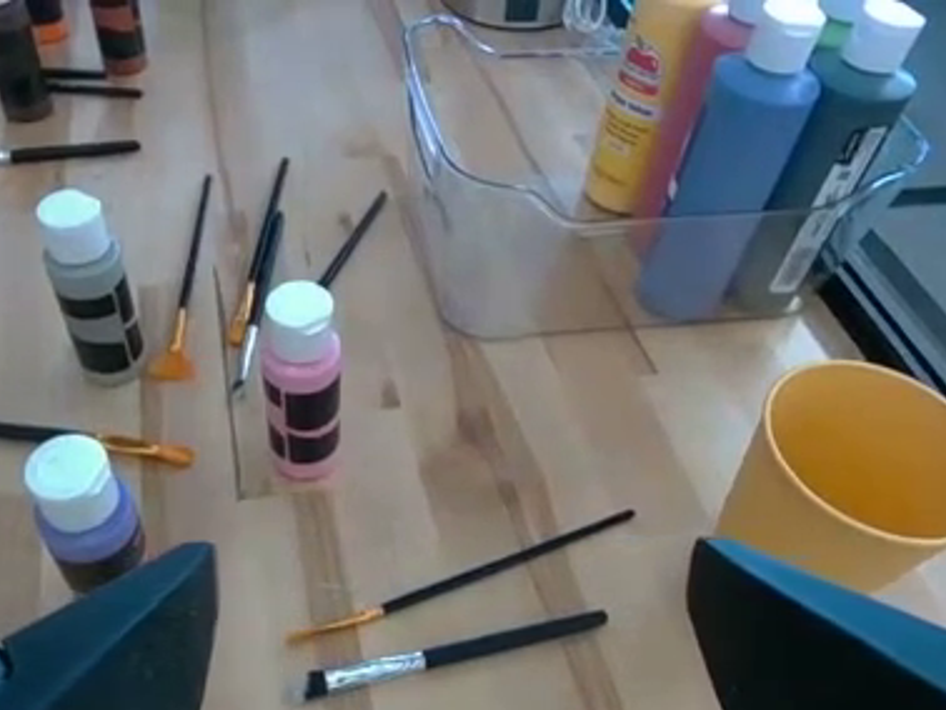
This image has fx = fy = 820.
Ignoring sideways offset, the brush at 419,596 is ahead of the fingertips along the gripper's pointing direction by 21.1 cm.
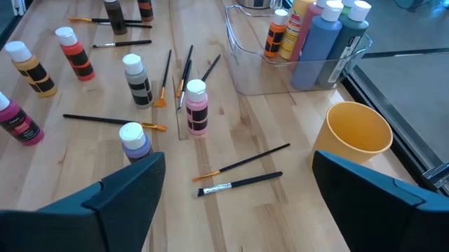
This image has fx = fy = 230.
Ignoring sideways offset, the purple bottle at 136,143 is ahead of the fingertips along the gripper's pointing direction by 14.6 cm.
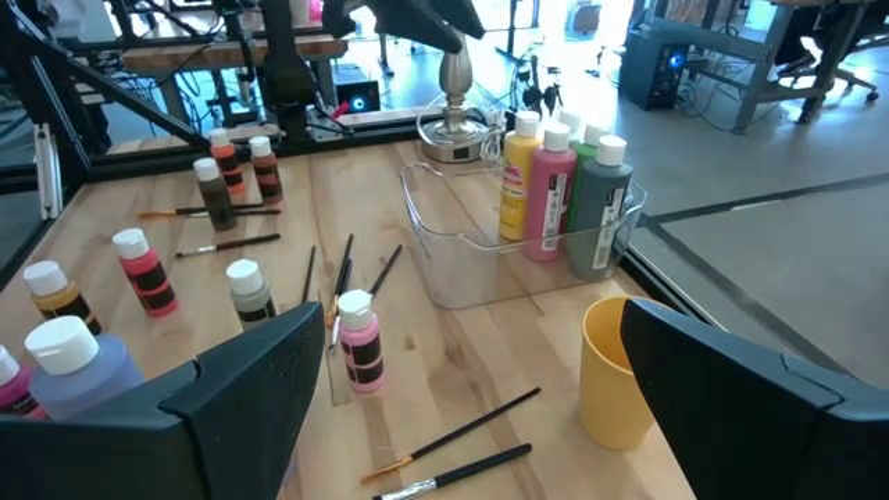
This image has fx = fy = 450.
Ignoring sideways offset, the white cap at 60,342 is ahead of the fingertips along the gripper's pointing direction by 11.6 cm.
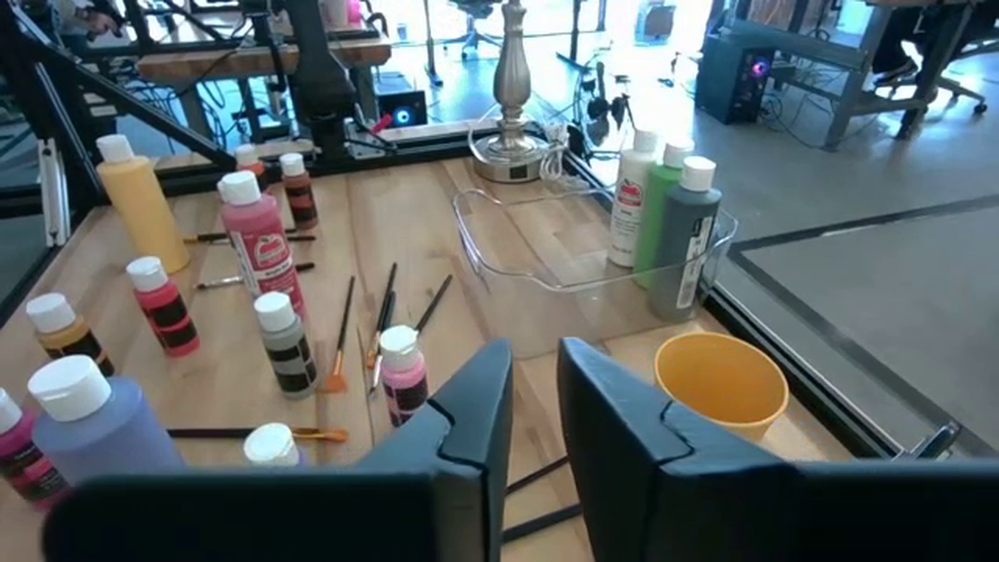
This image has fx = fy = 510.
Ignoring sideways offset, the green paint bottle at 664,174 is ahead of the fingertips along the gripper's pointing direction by 39.7 cm.
